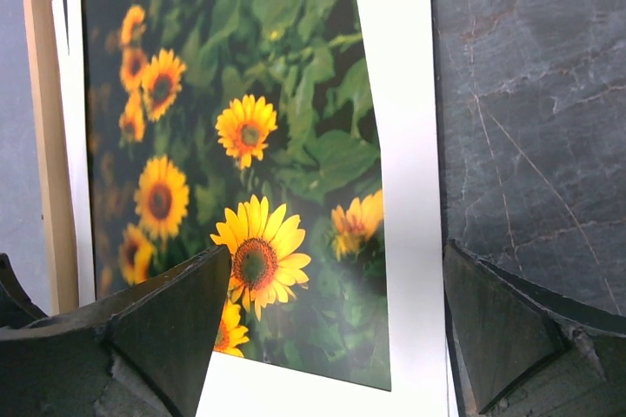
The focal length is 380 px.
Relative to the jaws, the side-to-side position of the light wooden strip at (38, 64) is 26.0 cm left.
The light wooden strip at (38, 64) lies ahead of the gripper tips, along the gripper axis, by 22.1 cm.
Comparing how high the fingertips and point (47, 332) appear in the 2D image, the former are higher.
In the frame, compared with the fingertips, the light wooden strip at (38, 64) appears higher.
